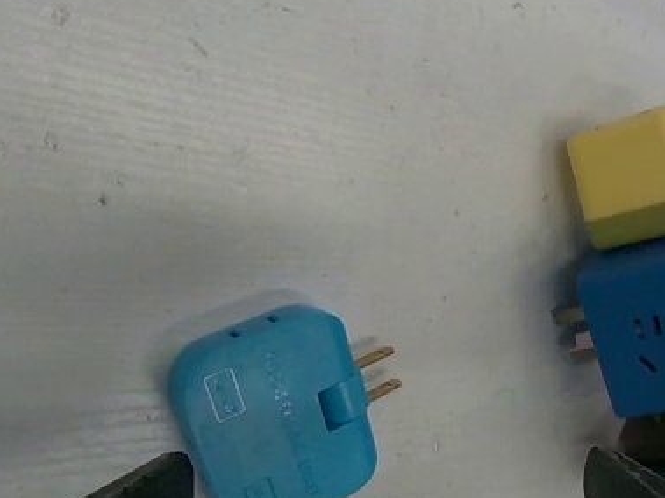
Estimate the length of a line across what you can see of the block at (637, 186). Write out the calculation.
Actual span ≈ 4.5 cm
Opposite edges: (621, 120), (651, 239)
Span in the image = sqrt((651 - 621)^2 + (239 - 120)^2) = 123 px
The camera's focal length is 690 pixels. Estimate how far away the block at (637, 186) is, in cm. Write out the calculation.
Depth = focal length * actual span / span in the image = 690 * 4.5 / 123 = 25.2 cm
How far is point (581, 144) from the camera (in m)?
0.253
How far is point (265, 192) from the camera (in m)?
0.205
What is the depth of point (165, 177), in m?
0.188
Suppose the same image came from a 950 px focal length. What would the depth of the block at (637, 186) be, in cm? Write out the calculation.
Depth = focal length * actual span / span in the image = 950 * 4.5 / 123 = 34.8 cm
